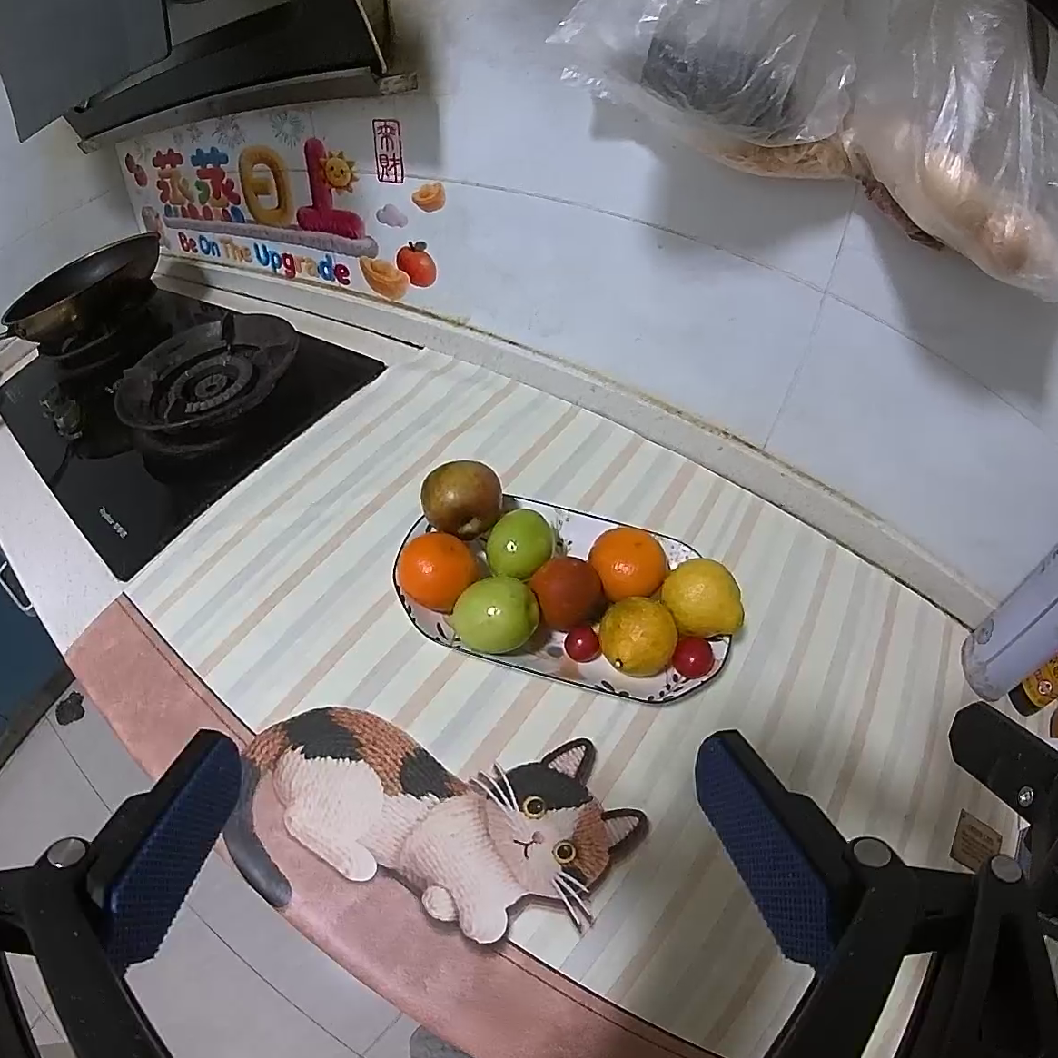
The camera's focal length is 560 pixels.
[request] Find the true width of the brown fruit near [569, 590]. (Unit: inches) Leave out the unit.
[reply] 2.0
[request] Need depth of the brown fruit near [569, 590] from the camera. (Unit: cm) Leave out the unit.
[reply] 40.5
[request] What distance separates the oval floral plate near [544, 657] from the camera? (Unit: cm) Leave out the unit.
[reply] 42.1
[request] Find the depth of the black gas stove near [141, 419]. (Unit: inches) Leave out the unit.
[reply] 22.9
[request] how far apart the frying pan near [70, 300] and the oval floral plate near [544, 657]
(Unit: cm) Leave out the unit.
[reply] 83.4
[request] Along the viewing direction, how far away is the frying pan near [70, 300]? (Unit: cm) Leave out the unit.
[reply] 61.2
